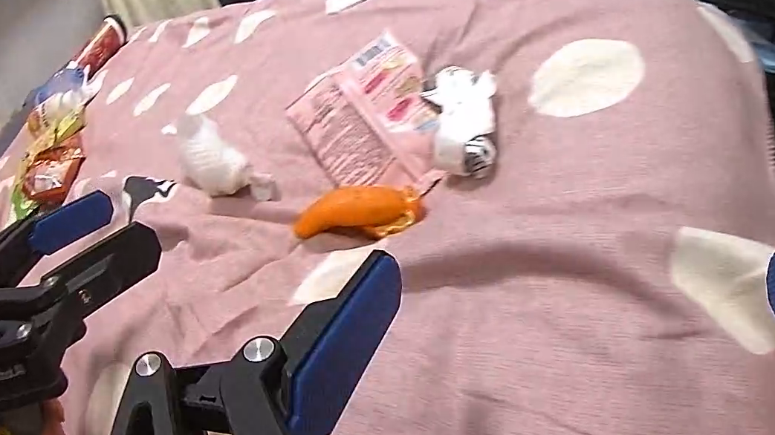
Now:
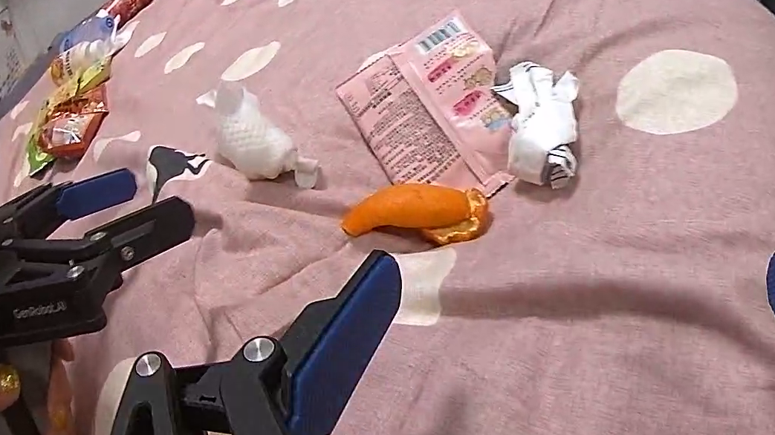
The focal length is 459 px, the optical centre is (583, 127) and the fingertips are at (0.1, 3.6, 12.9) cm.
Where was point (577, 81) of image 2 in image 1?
[495, 78]
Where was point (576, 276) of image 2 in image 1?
[487, 249]
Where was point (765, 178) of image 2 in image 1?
[667, 146]
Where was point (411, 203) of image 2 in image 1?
[352, 203]
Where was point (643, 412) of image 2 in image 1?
[541, 363]
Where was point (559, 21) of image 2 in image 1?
[481, 27]
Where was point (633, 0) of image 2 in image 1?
out of view
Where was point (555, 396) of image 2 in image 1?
[463, 353]
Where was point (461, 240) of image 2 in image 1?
[397, 232]
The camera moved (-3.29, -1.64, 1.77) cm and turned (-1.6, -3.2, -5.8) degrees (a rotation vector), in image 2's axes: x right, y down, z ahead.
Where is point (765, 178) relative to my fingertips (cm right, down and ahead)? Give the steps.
Match in image 1: (667, 146)
Lens distortion: too large to triangulate
Depth ~ 20.5 cm
Right of the camera ~ 8.7 cm
Down from the camera ~ 2.4 cm
Offset = (right, down, depth) - fingertips = (8.7, 2.4, 20.5) - (0.1, 3.6, 12.9) = (8.6, -1.2, 7.6) cm
Between the fingers? no
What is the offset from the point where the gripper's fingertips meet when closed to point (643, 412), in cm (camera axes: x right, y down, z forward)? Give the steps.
Match in image 1: (541, 363)
Lens distortion: too large to triangulate
Depth ~ 12.3 cm
Right of the camera ~ 1.9 cm
Down from the camera ~ 9.0 cm
Offset = (right, down, depth) - fingertips = (1.9, 9.0, 12.3) - (0.1, 3.6, 12.9) = (1.8, 5.4, -0.6) cm
Between the fingers? no
